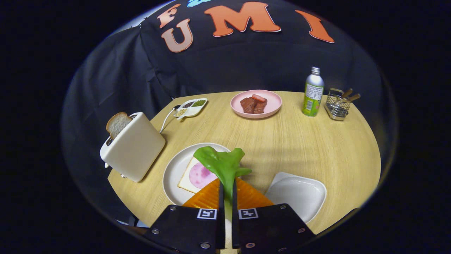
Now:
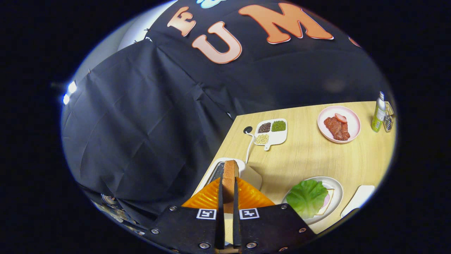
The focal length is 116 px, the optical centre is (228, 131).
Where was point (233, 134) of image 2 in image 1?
[164, 110]
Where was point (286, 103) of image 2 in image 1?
[221, 90]
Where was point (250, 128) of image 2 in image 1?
[179, 106]
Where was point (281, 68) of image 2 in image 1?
[220, 57]
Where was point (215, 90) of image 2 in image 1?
[165, 75]
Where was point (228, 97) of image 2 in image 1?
[175, 83]
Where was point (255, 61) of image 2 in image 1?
[201, 51]
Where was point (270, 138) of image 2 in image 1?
[186, 111]
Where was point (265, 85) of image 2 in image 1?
[204, 72]
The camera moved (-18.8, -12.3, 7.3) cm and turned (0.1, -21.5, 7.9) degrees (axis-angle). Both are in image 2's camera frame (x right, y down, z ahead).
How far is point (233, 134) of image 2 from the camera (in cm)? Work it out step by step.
In image 1: (164, 110)
Lens distortion: too large to triangulate
Depth: about 68.0 cm
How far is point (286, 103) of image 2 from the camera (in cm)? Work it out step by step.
In image 1: (221, 90)
Lens distortion: too large to triangulate
Depth: about 65.9 cm
